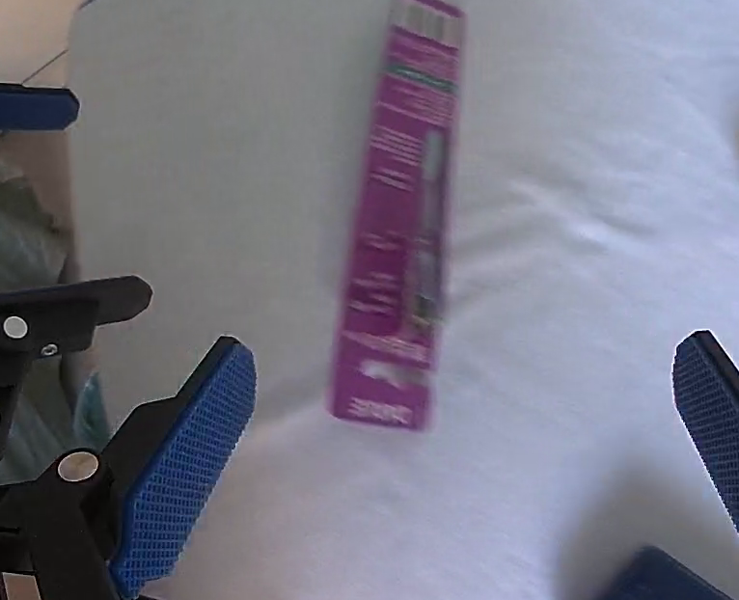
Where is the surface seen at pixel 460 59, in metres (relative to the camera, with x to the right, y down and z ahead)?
(0.047, -0.127, 0.293)

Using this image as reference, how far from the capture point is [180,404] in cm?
9.5

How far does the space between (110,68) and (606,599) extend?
43.3cm

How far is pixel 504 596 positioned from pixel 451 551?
0.090 feet

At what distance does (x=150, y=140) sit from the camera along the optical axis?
339 mm

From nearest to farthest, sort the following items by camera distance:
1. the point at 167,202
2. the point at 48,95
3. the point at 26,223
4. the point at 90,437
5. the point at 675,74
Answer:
1. the point at 48,95
2. the point at 675,74
3. the point at 167,202
4. the point at 90,437
5. the point at 26,223

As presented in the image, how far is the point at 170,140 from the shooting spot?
0.333m

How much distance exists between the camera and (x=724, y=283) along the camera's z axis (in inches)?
8.46

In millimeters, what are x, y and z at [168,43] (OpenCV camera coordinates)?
(-148, -171, 372)

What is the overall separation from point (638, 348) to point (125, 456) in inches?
7.73

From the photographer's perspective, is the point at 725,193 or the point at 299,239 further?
the point at 299,239

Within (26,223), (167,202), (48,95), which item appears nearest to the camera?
(48,95)

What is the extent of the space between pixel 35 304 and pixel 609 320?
206mm

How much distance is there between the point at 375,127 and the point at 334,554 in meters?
0.187

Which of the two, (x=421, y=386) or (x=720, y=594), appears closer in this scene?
(x=720, y=594)

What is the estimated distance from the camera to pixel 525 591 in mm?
200

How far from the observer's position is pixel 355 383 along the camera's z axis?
0.227 m

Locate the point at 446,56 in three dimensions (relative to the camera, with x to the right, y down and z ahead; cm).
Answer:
(3.9, -12.7, 29.0)

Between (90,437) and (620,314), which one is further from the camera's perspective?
(90,437)

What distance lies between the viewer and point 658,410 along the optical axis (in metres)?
0.208

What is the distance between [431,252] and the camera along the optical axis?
254 mm

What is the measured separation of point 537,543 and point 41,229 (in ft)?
4.469

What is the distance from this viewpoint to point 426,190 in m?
0.263
